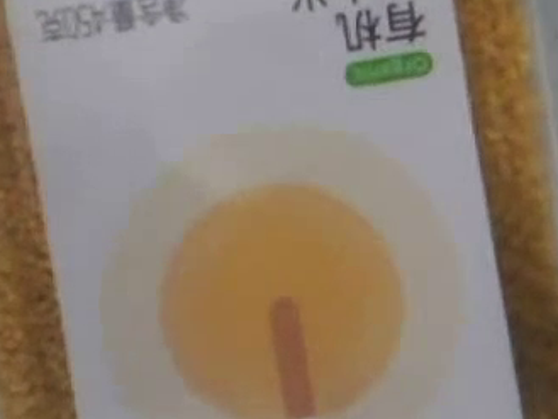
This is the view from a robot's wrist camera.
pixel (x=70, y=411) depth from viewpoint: 11.1 cm
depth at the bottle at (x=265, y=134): 10.7 cm
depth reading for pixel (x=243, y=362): 11.1 cm
